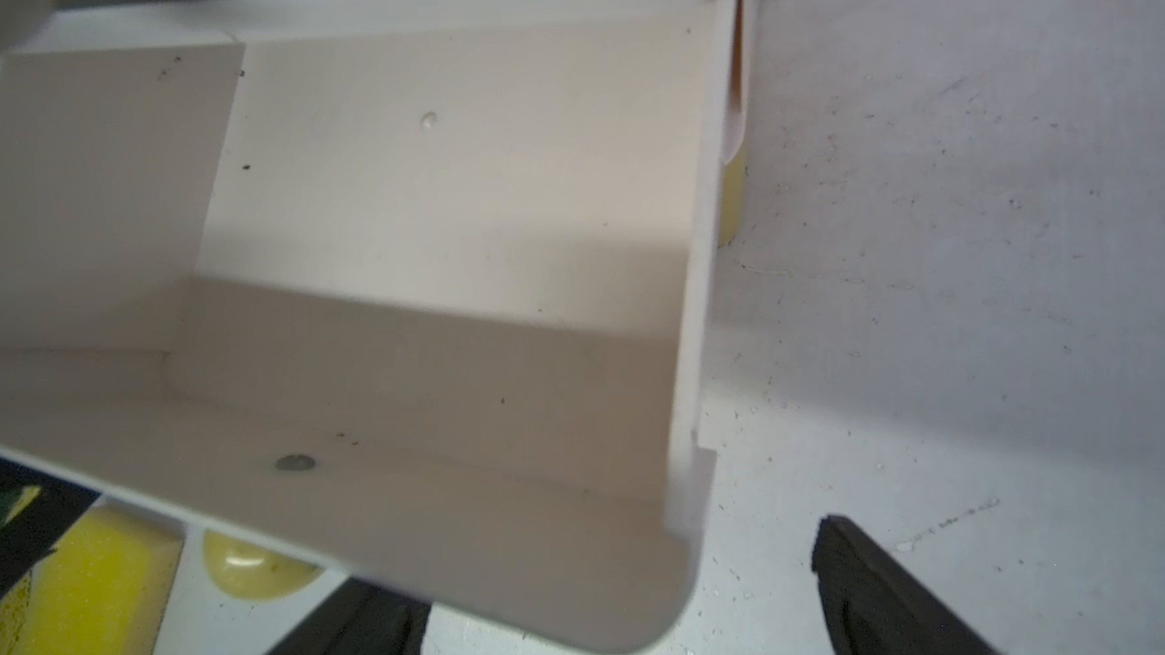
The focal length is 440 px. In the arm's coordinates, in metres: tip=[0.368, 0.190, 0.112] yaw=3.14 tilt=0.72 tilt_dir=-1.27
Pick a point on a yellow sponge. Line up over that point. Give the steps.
Yellow sponge: pixel (102, 584)
Where the gripper would land: (681, 473)
Error right in the image ≈ -0.298 m
Error up in the image ≈ -0.062 m
Image right, in the arm's axes = (cos(yaw), sin(yaw)) = (cos(3.14), sin(3.14)) = (-1.000, 0.002)
Image up, in the arm's axes = (-sin(yaw), cos(yaw)) = (-0.002, -1.000)
Move = error right × image right + error up × image up = -0.298 × (-1.000, 0.002) + (-0.062) × (-0.002, -1.000) = (0.298, 0.061) m
Target = tip + move = (0.368, 0.190) + (0.298, 0.061) = (0.666, 0.251) m
Length of the move = √(0.298² + 0.061²) = 0.304 m
Lined up already (within 0.02 m)? 0.304 ≥ 0.02, so no
